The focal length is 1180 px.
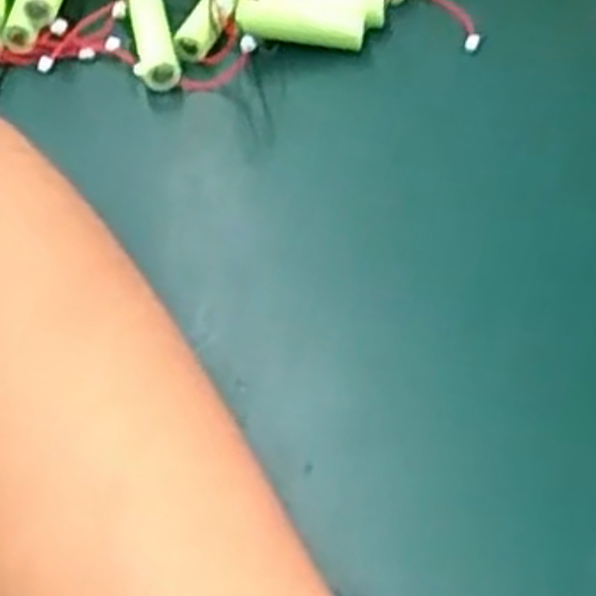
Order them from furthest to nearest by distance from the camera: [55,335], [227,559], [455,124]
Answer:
[455,124], [55,335], [227,559]

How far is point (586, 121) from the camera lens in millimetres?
413

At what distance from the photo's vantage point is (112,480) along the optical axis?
26.2cm

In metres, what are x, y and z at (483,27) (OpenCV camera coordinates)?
(0.073, -0.106, 0.455)

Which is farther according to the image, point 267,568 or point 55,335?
point 55,335

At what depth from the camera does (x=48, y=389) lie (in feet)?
0.903

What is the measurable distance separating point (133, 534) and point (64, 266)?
0.267 feet

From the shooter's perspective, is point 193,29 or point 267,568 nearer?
point 267,568

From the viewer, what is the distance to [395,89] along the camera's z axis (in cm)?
43.9

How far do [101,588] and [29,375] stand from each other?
56mm

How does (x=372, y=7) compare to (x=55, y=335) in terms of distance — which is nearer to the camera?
(x=55, y=335)

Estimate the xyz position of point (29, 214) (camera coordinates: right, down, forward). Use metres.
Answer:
(-0.072, -0.022, 0.318)

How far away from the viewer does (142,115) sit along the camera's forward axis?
0.453m

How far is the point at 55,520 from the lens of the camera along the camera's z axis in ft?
0.838

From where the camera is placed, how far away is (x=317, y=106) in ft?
1.432

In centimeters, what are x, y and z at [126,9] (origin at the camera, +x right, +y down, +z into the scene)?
(-6.8, -11.4, 46.5)

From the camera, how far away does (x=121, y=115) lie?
1.491 ft

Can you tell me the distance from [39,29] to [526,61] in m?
0.189

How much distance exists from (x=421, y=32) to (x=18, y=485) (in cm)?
26.6

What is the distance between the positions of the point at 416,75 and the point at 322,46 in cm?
4.1

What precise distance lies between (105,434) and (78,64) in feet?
0.772

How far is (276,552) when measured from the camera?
26.5 cm

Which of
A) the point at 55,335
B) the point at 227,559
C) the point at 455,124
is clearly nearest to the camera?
the point at 227,559
